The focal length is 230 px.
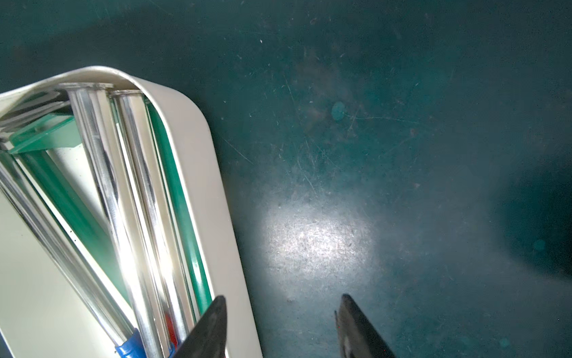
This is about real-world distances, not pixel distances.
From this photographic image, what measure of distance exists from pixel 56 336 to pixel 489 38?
528mm

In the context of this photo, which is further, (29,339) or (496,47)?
(29,339)

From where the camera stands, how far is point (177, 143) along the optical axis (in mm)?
160

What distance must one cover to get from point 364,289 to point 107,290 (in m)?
0.291

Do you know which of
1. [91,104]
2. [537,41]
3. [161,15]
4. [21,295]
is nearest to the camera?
[91,104]

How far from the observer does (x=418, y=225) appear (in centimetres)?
22.4

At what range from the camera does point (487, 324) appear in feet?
0.776

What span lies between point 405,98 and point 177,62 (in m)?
0.212

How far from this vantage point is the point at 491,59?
18.8cm

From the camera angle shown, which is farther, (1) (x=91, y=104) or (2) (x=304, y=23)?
(2) (x=304, y=23)

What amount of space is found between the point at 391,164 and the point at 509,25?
124 millimetres

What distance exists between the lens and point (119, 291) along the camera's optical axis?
0.260 metres

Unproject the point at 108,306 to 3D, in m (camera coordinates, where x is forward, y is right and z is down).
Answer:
(0.249, -0.203, 0.136)

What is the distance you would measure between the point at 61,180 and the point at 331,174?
296mm

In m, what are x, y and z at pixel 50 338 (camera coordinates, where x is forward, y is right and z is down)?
(0.258, -0.283, 0.178)

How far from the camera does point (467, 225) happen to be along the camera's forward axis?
0.715ft

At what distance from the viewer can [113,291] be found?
0.844ft

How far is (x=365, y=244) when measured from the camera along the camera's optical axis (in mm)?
235

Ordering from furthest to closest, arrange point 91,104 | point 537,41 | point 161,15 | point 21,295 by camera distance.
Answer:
point 21,295 → point 161,15 → point 537,41 → point 91,104

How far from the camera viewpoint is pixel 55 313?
26.6 centimetres

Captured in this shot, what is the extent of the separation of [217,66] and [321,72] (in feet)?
0.320

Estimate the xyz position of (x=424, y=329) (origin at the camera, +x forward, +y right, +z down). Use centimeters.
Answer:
(24.6, 14.5, 14.7)
